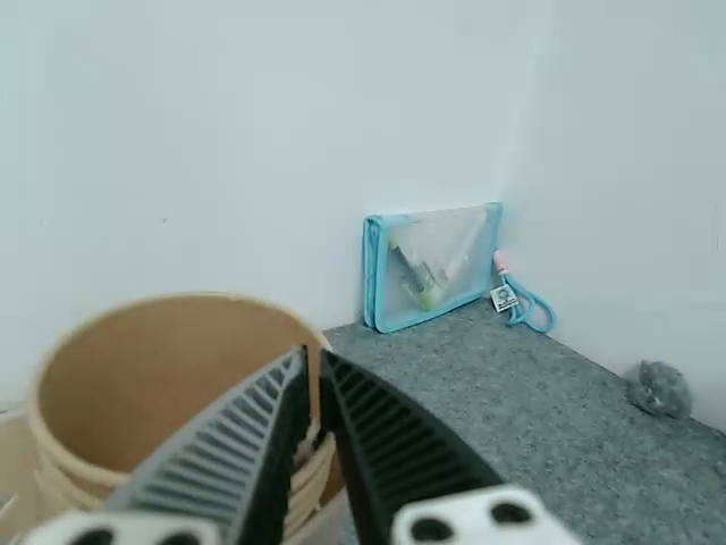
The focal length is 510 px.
| closer to viewer the point at (152, 229) vs the point at (459, 141) | The point at (152, 229) |
| closer one (the point at (363, 216), the point at (533, 229)) | The point at (363, 216) |
| the point at (542, 31) camera range | 54cm |
| the point at (496, 134) observed depth | 57cm |
| the point at (562, 161) distance from viewpoint | 54cm |
| measured distance the point at (152, 229) to the point at (533, 229) | 41cm |
| 3D distance between the point at (542, 31) and the point at (496, 134) | 11cm |
